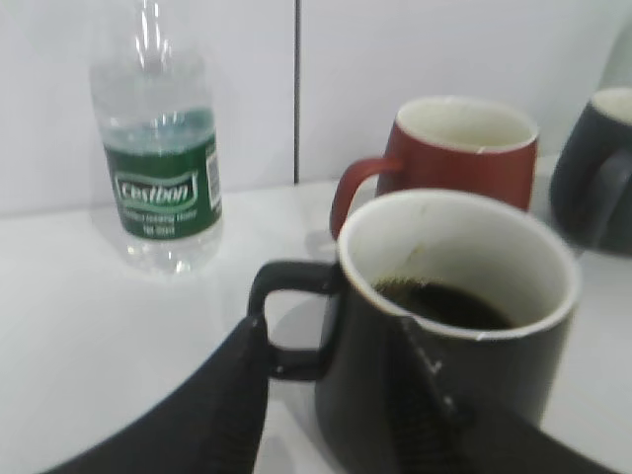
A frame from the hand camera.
**Question:** quick q: the spot at pixel (222, 295) farther from cam than the spot at pixel (250, 164)?
**Answer:** Nope

**Question:** Give me the direct distance from the spot at pixel (222, 295) to the spot at pixel (404, 376). In mm, please. Roughly is fine. Say it as you would aloud.
**Answer:** One hundred eighty-nine millimetres

**Question:** Tell me which of the spot at pixel (467, 161) and the spot at pixel (404, 376) is more distant from the lens.
**Answer:** The spot at pixel (467, 161)

**Question:** I want to know how far the spot at pixel (173, 320) is from the camera. In mm, please. Roughly is fine. Say it as you would aloud.
**Answer:** Two hundred fifty-eight millimetres

